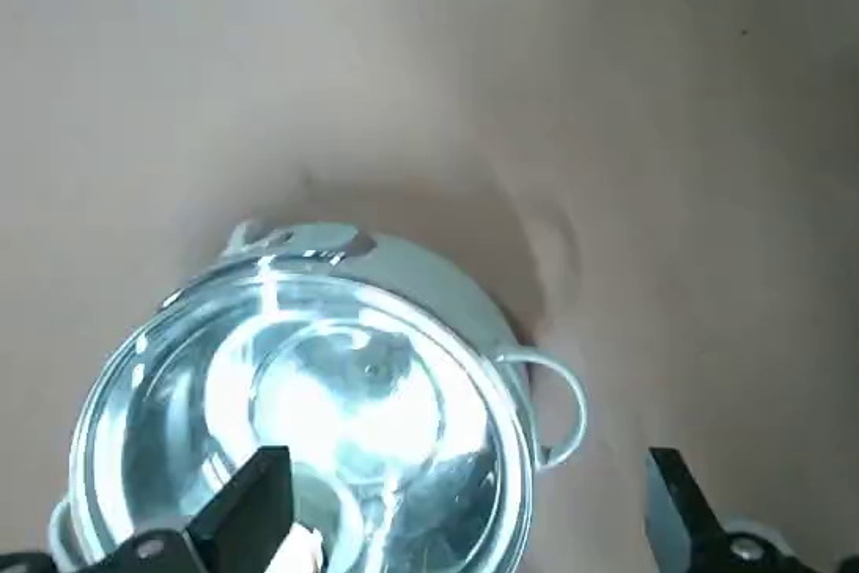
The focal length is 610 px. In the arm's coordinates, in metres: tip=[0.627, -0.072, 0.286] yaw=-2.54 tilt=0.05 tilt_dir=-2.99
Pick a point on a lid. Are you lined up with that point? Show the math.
Lid: at (277, 351)
Spot straight below the gripper: (482, 269)
Gap right in the image: about -0.137 m
Gap up in the image: about -0.047 m
Image right, in the arm's axes = (cos(yaw), sin(yaw)) = (cos(-2.54), sin(-2.54)) = (-0.824, -0.566)
Image up, in the arm's axes = (-sin(yaw), cos(yaw)) = (0.566, -0.824)
Move = gap right * image right + gap up * image up = -0.137 * (-0.824, -0.566) + (-0.047) * (0.566, -0.824) = (0.086, 0.116) m
Goal = tip + move = (0.627, -0.072) + (0.086, 0.116) = (0.713, 0.044) m
Length of the move = sqrt(0.086^2 + 0.116^2) = 0.144 m
Lined up (within 0.02 m)? 0.144 >= 0.02, so no
